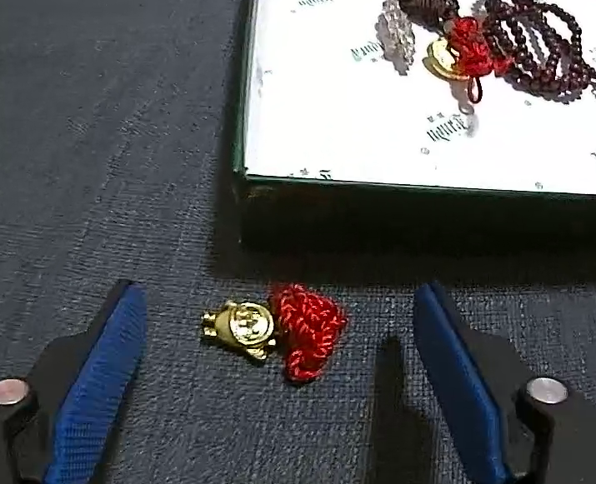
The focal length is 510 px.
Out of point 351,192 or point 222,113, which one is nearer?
point 351,192

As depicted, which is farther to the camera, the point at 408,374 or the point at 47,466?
the point at 408,374

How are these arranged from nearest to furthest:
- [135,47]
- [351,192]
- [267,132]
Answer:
[351,192] → [267,132] → [135,47]

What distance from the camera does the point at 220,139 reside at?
172mm

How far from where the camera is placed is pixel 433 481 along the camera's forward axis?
120 millimetres

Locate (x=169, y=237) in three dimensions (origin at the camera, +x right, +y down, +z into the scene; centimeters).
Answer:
(-3.8, -0.1, 15.0)

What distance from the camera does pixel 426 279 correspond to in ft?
0.492

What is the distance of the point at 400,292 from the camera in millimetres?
147

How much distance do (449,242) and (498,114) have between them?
0.076 metres

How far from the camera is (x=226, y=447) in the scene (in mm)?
121

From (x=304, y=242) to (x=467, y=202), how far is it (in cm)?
4.6

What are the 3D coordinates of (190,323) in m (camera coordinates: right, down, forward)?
(-0.029, 0.023, 0.137)

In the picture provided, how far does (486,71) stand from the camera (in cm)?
18.1

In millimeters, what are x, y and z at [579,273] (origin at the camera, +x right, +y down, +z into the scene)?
(94, 14, 154)

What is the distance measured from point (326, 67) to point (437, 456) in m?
0.145

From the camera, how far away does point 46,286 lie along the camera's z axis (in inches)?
5.42

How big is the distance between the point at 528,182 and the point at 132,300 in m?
0.138

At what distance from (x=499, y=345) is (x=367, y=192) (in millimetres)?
48

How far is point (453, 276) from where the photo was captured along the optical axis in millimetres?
151

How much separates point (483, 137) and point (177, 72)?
0.394 ft

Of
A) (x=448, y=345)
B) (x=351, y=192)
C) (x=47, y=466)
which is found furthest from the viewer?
(x=351, y=192)

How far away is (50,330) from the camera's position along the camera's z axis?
13.1 centimetres

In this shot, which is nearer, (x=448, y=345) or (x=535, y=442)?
(x=535, y=442)
